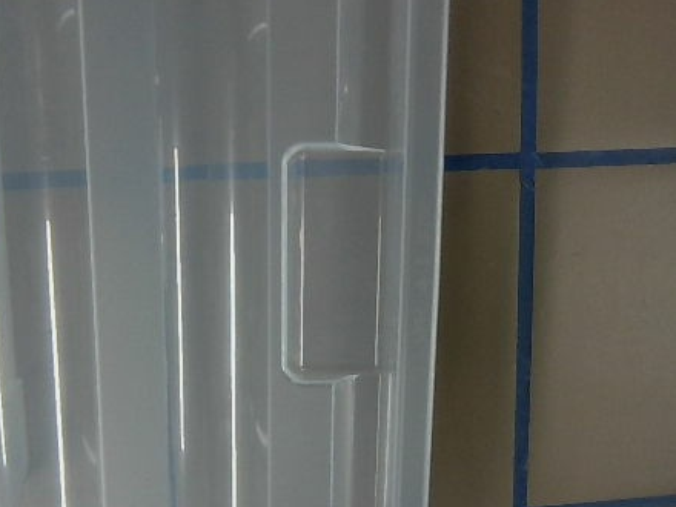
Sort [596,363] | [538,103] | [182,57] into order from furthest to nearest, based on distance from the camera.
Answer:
[596,363] > [538,103] > [182,57]

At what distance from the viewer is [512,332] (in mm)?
462

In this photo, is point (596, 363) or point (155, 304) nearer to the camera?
point (155, 304)

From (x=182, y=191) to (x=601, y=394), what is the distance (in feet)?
0.994

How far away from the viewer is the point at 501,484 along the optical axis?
0.478m

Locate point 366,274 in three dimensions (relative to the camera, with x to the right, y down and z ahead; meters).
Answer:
(0.018, 0.013, 0.446)

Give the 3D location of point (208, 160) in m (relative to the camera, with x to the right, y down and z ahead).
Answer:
(-0.077, -0.055, 0.425)

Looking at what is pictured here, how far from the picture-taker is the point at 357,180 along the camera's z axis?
43.7 cm

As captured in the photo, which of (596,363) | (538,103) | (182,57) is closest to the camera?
(182,57)

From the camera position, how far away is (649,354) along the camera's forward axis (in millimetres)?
475

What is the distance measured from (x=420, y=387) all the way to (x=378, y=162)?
15.6 centimetres

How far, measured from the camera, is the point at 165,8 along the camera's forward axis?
0.410m

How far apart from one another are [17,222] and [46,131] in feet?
0.183

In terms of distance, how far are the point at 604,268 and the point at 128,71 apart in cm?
31.7

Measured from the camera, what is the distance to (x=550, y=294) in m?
0.461

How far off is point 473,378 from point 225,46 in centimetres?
25.7

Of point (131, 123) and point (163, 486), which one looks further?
point (163, 486)

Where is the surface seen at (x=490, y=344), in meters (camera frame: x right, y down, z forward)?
(0.099, 0.059, 0.462)

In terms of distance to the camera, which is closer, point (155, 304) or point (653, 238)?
point (155, 304)

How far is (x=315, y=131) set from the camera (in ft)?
1.411

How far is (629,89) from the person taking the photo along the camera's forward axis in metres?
0.447

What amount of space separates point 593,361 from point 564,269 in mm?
67

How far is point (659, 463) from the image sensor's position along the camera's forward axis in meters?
0.488
